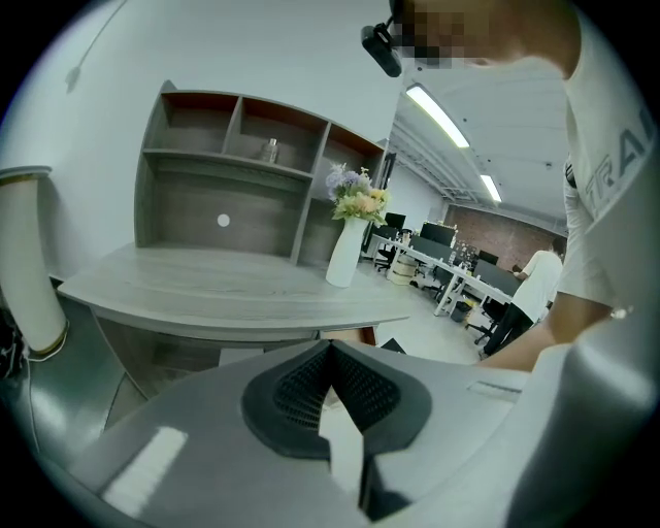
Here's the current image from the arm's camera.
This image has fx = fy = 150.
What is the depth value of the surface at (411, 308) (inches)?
78.6
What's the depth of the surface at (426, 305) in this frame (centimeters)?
218.4
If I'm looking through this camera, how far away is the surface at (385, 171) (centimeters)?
289.0
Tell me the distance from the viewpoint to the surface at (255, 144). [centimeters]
46.0
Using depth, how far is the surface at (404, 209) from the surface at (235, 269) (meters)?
4.249
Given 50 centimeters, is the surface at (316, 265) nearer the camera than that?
no
